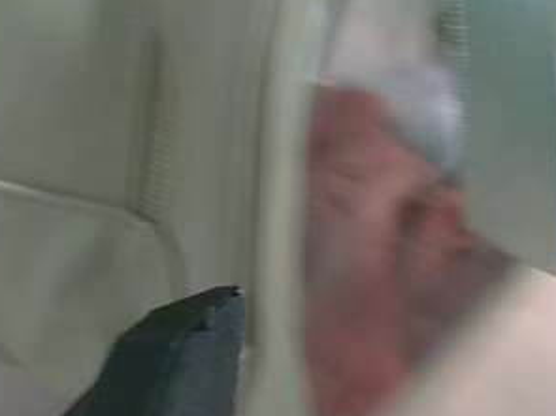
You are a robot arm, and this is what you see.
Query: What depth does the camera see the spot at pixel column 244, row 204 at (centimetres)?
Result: About 12.0 centimetres.
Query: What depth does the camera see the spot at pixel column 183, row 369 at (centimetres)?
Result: About 7.4 centimetres.
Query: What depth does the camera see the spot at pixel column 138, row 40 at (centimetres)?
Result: About 13.0 centimetres.
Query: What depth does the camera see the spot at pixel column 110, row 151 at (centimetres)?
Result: About 14.1 centimetres.
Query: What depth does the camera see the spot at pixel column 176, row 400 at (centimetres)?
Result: About 7.1 centimetres.
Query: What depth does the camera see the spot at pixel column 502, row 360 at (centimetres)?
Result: About 19.9 centimetres.
